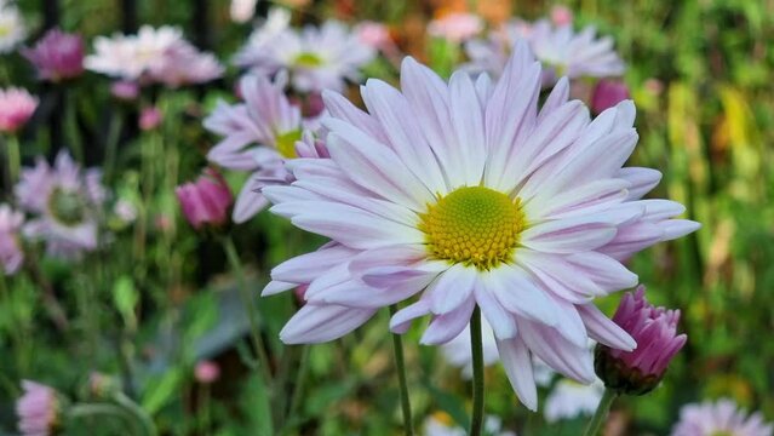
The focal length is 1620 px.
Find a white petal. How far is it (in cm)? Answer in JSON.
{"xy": [322, 323], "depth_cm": 23.5}
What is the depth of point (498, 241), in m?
0.256
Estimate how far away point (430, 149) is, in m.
0.259
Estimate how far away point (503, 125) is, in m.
0.256
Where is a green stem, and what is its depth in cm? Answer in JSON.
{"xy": [247, 307], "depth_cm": 32.3}
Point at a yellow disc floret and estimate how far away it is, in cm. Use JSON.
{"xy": [473, 227], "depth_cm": 25.3}
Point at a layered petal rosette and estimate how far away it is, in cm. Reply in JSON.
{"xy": [474, 217], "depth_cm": 25.6}
